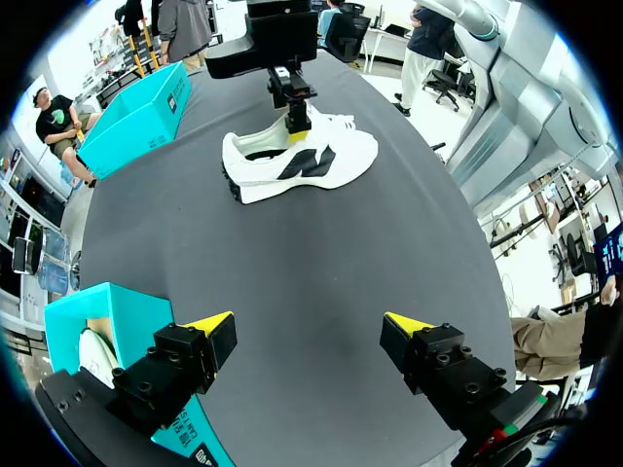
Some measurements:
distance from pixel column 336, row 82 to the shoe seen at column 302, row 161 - 19.6 inches
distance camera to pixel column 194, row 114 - 17.8 inches
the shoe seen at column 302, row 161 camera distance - 11.9 inches
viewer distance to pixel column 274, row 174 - 11.7 inches
